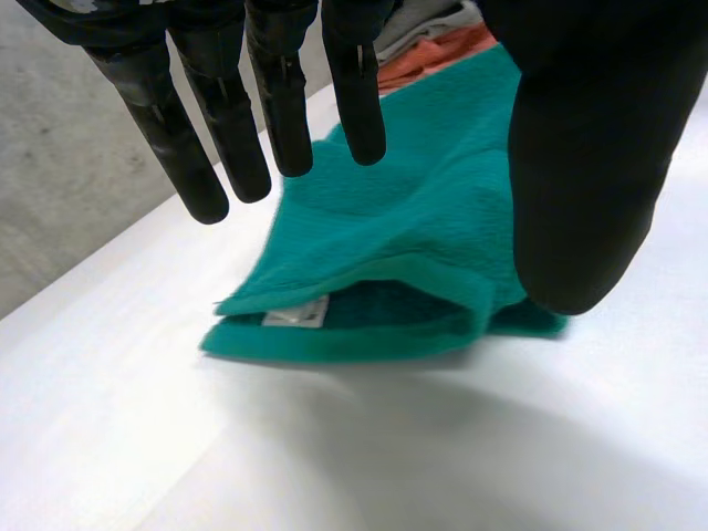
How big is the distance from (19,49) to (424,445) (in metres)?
0.683

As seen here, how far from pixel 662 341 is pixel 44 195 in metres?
0.700

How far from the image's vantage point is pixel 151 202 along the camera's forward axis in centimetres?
68.7

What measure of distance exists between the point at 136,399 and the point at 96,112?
1.660ft

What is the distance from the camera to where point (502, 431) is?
0.179 metres

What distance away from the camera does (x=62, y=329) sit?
450 mm

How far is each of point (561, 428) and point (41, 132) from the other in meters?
0.691

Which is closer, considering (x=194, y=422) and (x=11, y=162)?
(x=194, y=422)

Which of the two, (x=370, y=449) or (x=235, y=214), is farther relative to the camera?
(x=235, y=214)

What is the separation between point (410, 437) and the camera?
0.630 ft

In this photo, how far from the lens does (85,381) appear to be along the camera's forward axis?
0.341 m

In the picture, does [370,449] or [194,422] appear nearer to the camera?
[370,449]

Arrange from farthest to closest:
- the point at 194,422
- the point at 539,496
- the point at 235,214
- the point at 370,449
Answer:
the point at 235,214 > the point at 194,422 > the point at 370,449 > the point at 539,496

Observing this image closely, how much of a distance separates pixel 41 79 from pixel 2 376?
392 millimetres

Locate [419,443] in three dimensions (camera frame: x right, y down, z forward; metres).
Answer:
(0.028, 0.076, 0.189)

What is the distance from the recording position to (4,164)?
0.555 meters

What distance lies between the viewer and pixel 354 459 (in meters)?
0.195

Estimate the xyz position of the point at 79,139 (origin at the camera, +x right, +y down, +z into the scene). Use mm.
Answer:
(-390, -183, 609)

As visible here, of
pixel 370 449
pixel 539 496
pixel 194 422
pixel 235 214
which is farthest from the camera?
pixel 235 214

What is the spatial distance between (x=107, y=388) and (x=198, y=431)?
4.74 inches

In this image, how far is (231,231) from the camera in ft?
1.548

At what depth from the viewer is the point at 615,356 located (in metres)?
0.187

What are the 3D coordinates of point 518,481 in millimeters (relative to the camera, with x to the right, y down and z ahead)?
(61, 80, 162)
